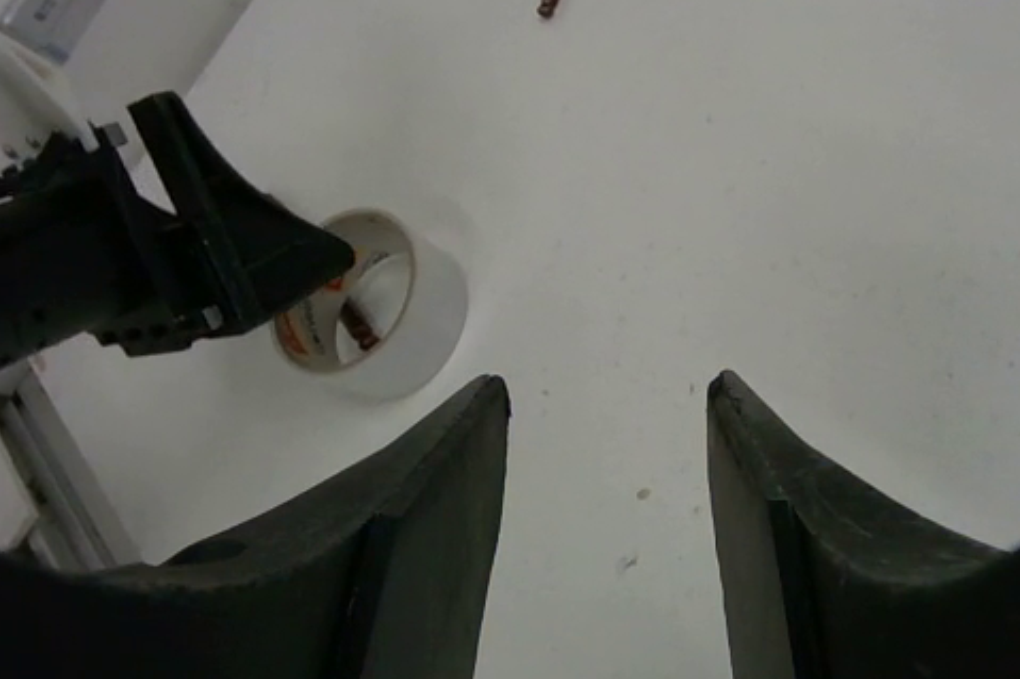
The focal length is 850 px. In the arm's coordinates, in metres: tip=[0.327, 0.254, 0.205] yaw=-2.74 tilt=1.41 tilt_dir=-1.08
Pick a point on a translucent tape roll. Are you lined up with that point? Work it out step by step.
Translucent tape roll: pixel (397, 337)
Going straight down, the gripper lands at: (869, 564)
Offset right in the picture ≈ -0.187 m
Offset up in the picture ≈ 0.111 m
Picture right, in the arm's axes = (cos(yaw), sin(yaw)) = (cos(-2.74), sin(-2.74)) = (-0.920, -0.391)
Picture up, in the arm's axes = (-sin(yaw), cos(yaw)) = (0.391, -0.920)
Move = offset right × picture right + offset up × picture up = -0.187 × (-0.920, -0.391) + 0.111 × (0.391, -0.920) = (0.215, -0.029) m
Goal = tip + move = (0.327, 0.254) + (0.215, -0.029) = (0.542, 0.225) m
Distance to move = √(0.215² + (-0.029)²) = 0.217 m
Lined up (within 0.02 m)? 0.217 ≥ 0.02, so no
